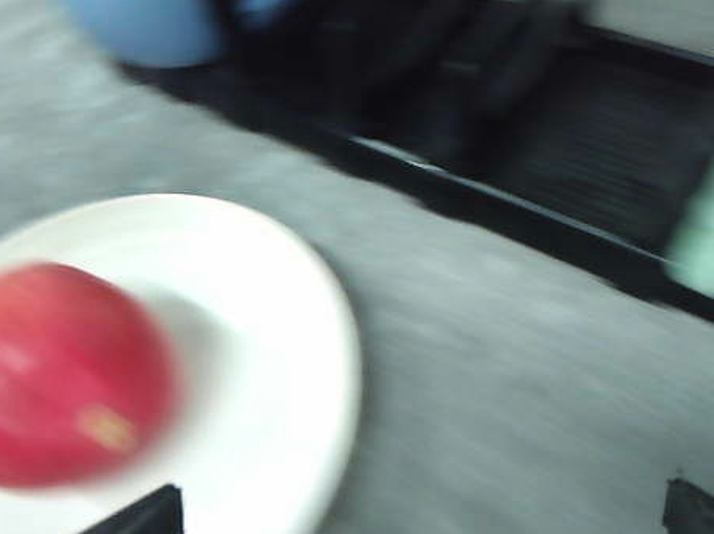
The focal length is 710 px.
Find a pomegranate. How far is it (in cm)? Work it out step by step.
Position in the image: (49, 372)
Edges: (12, 269), (81, 476)
Size in pixels = sqrt((81 - 12)**2 + (476 - 269)**2) = 218 px
Actual size ~ 7.2 cm
Depth = focal length * actual size / size in pixels = 710 * 7.2 / 218 = 23.4 cm
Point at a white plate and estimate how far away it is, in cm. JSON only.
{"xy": [256, 312], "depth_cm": 29.2}
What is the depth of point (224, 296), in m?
0.30
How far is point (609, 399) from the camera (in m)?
0.26
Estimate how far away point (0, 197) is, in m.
0.36
